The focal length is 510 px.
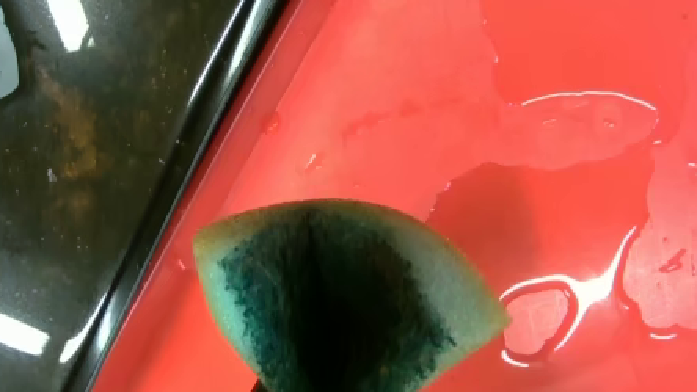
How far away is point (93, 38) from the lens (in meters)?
0.157

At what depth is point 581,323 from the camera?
220mm

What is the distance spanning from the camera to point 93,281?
174 millimetres

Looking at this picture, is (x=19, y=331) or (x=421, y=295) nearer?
(x=421, y=295)

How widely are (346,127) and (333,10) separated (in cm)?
4.0

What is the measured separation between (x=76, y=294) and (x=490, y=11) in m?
0.177

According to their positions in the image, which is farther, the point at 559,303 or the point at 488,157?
the point at 559,303

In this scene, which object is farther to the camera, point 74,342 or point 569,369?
point 569,369

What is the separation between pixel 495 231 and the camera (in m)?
0.202

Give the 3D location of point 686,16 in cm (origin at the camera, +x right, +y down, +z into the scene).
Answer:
(12.9, -6.8, 19.7)

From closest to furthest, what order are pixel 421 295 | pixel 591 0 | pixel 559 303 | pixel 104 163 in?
pixel 421 295, pixel 104 163, pixel 591 0, pixel 559 303

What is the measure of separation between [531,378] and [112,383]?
0.170 m

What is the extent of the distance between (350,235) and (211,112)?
11.1 centimetres

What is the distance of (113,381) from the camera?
0.184 metres

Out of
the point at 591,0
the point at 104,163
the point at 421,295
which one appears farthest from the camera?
the point at 591,0

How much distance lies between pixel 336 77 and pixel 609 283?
14.4cm

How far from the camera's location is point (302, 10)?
0.167 m

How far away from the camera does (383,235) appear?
7.6 cm

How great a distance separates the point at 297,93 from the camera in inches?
6.86

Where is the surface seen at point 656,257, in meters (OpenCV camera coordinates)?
(0.130, 0.026, 0.220)

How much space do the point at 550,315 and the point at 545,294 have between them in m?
0.011

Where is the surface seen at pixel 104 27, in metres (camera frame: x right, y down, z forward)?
(-0.077, -0.053, 0.157)

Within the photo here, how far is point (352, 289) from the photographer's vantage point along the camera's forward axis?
71 millimetres
